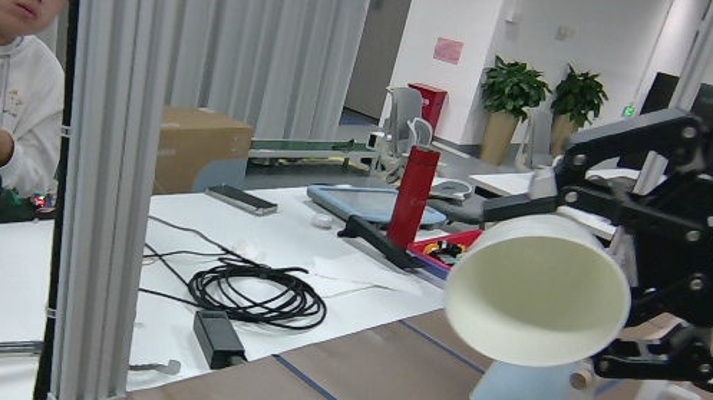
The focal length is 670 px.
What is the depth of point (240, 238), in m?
1.299
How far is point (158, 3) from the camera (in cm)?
47.5
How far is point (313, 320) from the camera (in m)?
1.054
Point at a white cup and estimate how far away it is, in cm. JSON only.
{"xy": [537, 296], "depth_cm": 37.5}
